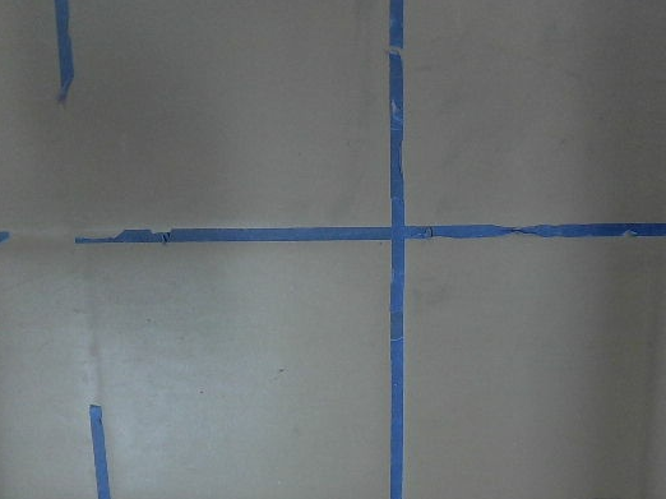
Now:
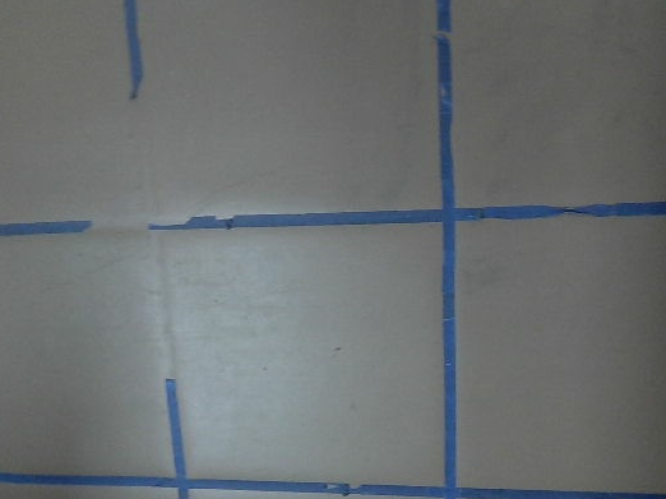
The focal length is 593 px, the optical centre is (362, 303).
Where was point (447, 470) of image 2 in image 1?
[393, 494]
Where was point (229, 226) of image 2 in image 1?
[165, 240]
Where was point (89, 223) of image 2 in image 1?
[7, 235]
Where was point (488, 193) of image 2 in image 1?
[437, 211]
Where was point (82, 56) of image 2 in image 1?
[2, 52]
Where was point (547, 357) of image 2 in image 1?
[495, 377]
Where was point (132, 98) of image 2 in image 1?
[59, 101]
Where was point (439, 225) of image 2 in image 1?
[388, 243]
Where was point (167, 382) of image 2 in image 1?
[92, 408]
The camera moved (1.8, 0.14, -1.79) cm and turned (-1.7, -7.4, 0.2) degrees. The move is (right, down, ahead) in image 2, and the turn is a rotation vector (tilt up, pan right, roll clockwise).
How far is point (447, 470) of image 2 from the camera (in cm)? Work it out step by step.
In image 1: (393, 494)
Lens distortion: small
With the camera's turn undone = (393, 494) rotated by (1.7, 7.4, -0.2) degrees = (471, 477)
Parallax in x = 471 - 447 = 24 px
Pixels from centre = 471 - 362 = 109 px
Depth = (focal length * move right - pixels from centre * move ahead) / parallax = (593 * 1.8 - 109 * (-1.79)) / 24 = (1067.4 - (-195.11)) / 24 = 1262.51 / 24 = 52.6 cm
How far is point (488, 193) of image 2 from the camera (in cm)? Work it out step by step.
In image 1: (437, 211)
Lens distortion: small
With the camera's turn undone = (437, 211) rotated by (1.7, 7.4, -0.2) degrees = (517, 190)
Parallax in x = 517 - 488 = 29 px
Pixels from centre = 517 - 362 = 155 px
Depth = (focal length * move right - pixels from centre * move ahead) / parallax = (593 * 1.8 - 155 * (-1.79)) / 29 = (1067.4 - (-277.45)) / 29 = 1344.85 / 29 = 46.4 cm
